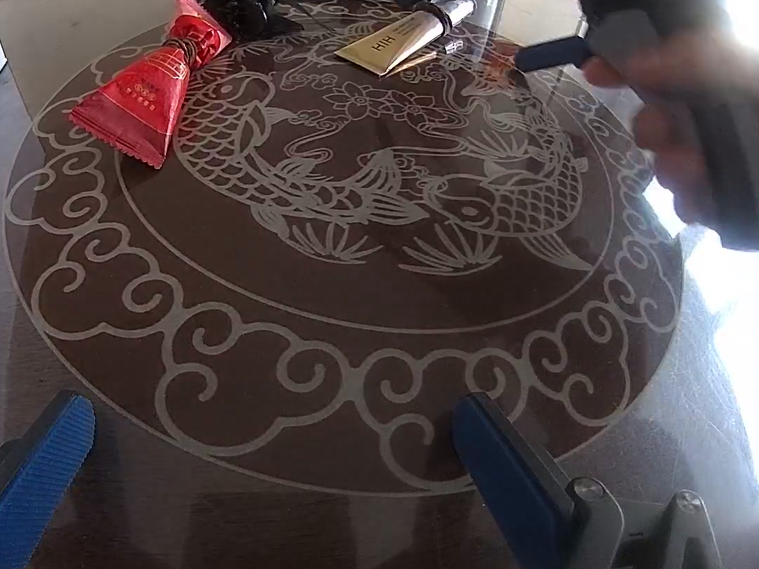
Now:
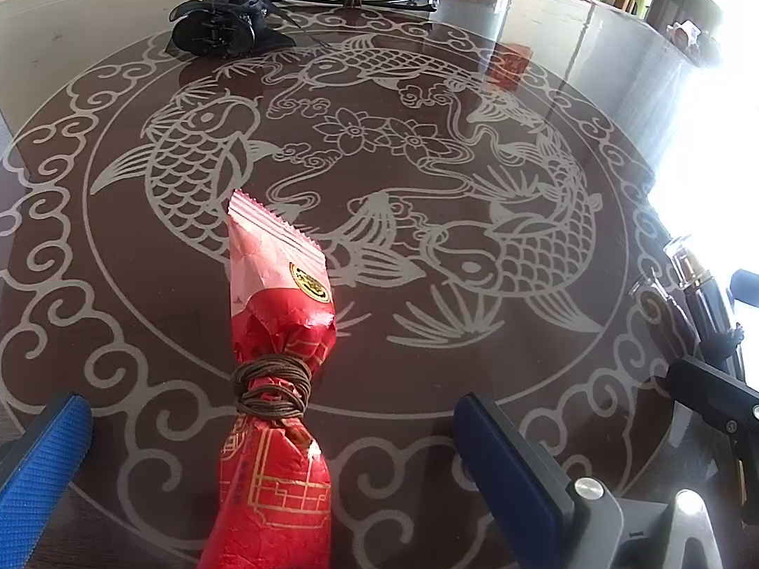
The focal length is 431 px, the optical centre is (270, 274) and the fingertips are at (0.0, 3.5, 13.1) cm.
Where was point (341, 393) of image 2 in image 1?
[360, 310]
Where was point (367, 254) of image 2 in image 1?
[377, 198]
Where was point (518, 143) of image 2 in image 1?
[508, 113]
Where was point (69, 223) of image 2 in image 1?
[102, 176]
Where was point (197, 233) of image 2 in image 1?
[224, 182]
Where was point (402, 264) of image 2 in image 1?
[408, 207]
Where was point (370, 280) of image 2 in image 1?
[381, 219]
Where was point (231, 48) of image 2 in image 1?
[245, 31]
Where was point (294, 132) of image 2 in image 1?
[306, 100]
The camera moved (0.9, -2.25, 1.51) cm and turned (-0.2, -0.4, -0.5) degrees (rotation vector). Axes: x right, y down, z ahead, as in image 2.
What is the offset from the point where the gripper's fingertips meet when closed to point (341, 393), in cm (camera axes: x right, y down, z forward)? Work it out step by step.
Match in image 1: (360, 310)
Lens distortion: small
With the camera's turn undone = (360, 310) rotated by (0.2, 0.4, 0.5) degrees = (363, 309)
Disparity in y = 309 - 393 = -84 px
Pixels from centre = 309 - 274 = 35 px
Depth = (focal length · move down - pixels from centre · move ahead) / disparity = (431 · (-2.25) - 35 · 1.51) / (-84) = (-969.75 - 52.85) / (-84) = -1022.6 / (-84) = 12.2 cm
Right of the camera ≈ 2.1 cm
Down from the camera ≈ 3.5 cm
From the fingertips = (right, down, depth) - fingertips = (2.1, 3.5, 12.2) - (0.0, 3.5, 13.1) = (2.1, 0.0, -0.9) cm
Between the fingers? maybe
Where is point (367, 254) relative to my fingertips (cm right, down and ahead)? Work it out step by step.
Match in image 1: (377, 198)
Lens distortion: small
With the camera's turn undone = (377, 198) rotated by (0.2, 0.4, 0.5) degrees = (381, 197)
Disparity in y = 197 - 254 = -57 px
Pixels from centre = 197 - 274 = -77 px
Depth = (focal length · move down - pixels from centre · move ahead) / disparity = (431 · (-2.25) - (-77) · 1.51) / (-57) = (-969.75 - (-116.27)) / (-57) = -853.48 / (-57) = 15.0 cm
Right of the camera = (x - centre x) · depth / focal length = (367 - 270) · 15.0 / 431 = 3.4 cm
Down from the camera = (y - centre y) · depth / focal length = (254 - 274) · 15.0 / 431 = -0.7 cm
From the fingertips = (right, down, depth) - fingertips = (3.4, -0.7, 15.0) - (0.0, 3.5, 13.1) = (3.4, -4.2, 1.9) cm
Between the fingers? no
